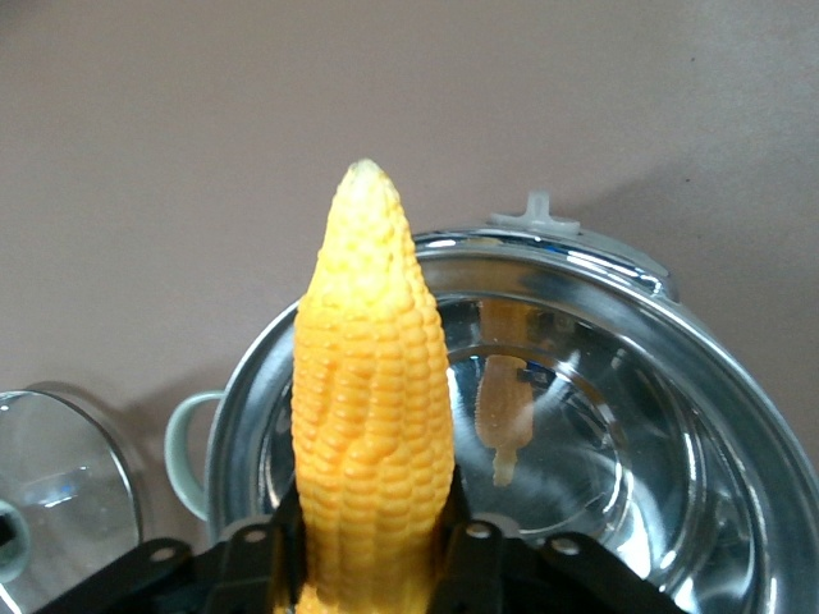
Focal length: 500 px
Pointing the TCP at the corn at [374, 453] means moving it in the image up.
